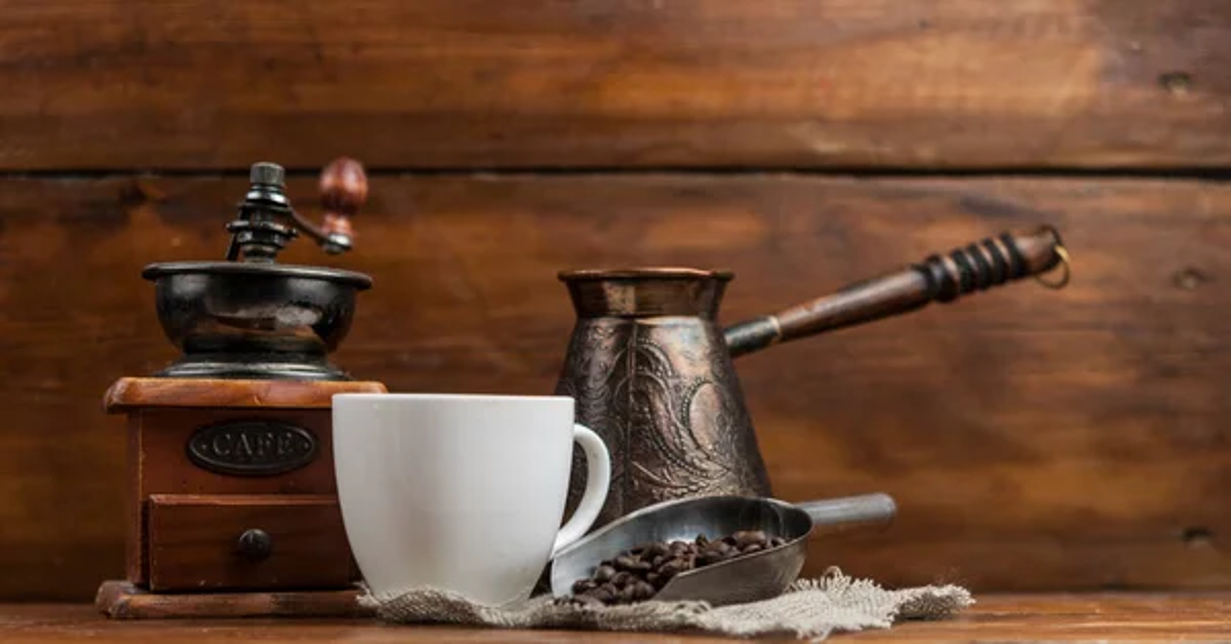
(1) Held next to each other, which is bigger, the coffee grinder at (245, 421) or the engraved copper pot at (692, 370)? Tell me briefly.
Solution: The engraved copper pot comes out bigger.
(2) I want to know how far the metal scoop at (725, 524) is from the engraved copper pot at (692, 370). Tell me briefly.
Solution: Close to 0.071 m.
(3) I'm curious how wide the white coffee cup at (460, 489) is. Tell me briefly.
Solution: Maybe 0.102 m.
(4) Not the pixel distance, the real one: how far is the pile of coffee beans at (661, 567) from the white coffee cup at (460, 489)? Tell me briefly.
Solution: Just about 0.085 m.
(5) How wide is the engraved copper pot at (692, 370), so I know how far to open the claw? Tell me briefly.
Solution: Approximately 0.102 m.
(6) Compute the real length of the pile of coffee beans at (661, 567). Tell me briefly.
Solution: That's around 0.089 m.
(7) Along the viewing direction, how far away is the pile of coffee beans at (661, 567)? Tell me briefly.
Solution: Approximately 0.873 m.
